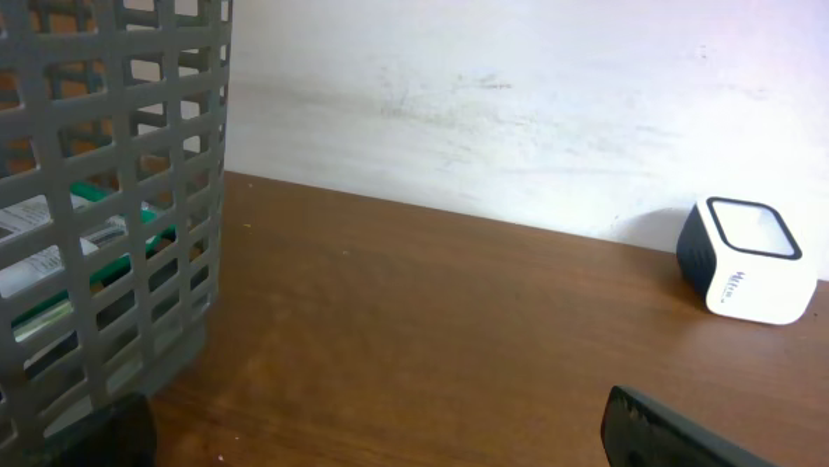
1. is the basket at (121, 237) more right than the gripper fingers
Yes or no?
no
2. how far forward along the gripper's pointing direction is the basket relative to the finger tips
About 0.130 m along the axis.
